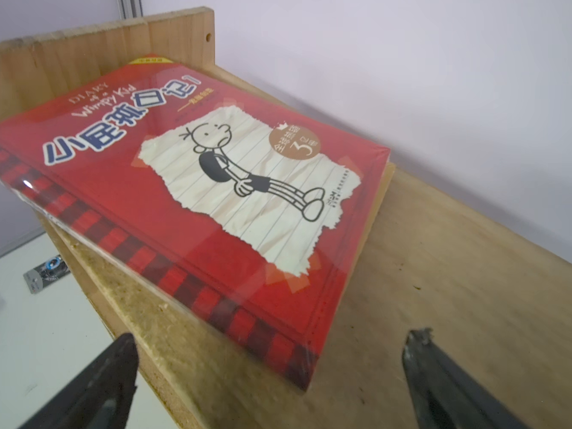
[request] The red book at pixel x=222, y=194 — how far ahead of the fingertips along the approach axis?
a) 0.102 m
b) 0.048 m
c) 0.070 m
[reply] c
[request] Calculate the tool-frame translation, excluding approach, that aligns the gripper with the red book.
a) right 0.025 m, up 0.017 m
b) left 0.025 m, up 0.017 m
[reply] b
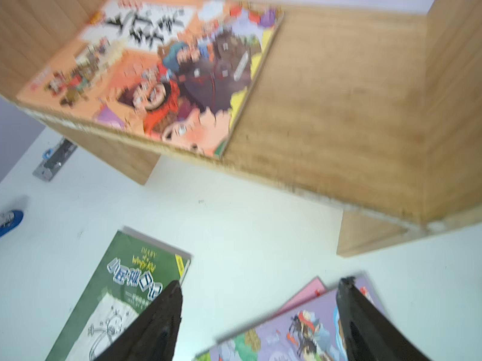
[request] The purple book at pixel x=301, y=335 — how far ahead of the fingertips along the approach axis?
a) 0.091 m
b) 0.134 m
[reply] a
[request] Calculate the tool-frame translation, excluding approach, that aligns the gripper with the purple book at pixel x=301, y=335.
a) left 0.059 m, up 0.210 m
b) left 0.059 m, down 0.210 m
c) right 0.059 m, up 0.210 m
d) right 0.059 m, down 0.210 m
[reply] d
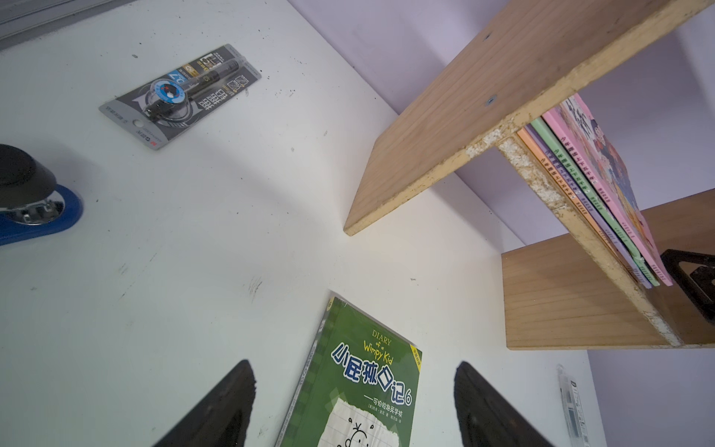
[request] The green book at pixel x=542, y=127 — how far ahead of the fingertips along the approach axis?
a) 0.316 m
b) 0.129 m
c) 0.202 m
d) 0.083 m
[reply] b
[request] Calculate the tool-frame translation, excluding approach, that aligns the gripper with the green book at pixel x=542, y=127.
a) right 0.136 m, down 0.068 m
b) left 0.136 m, down 0.068 m
c) left 0.136 m, up 0.068 m
d) right 0.136 m, up 0.068 m
[reply] d
